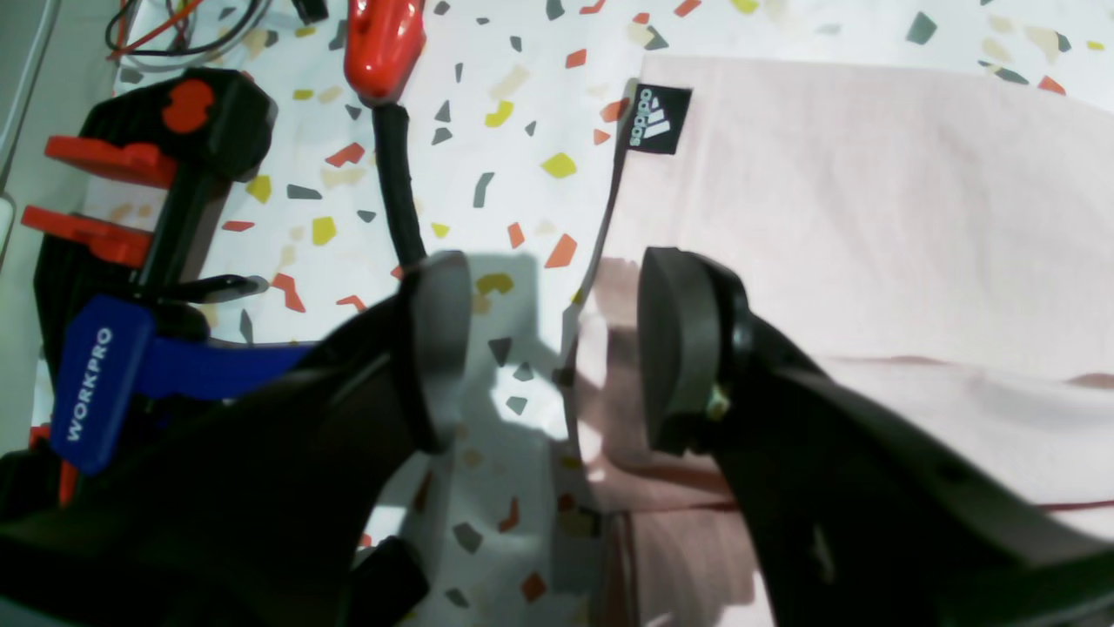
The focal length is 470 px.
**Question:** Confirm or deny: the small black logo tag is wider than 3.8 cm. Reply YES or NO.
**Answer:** NO

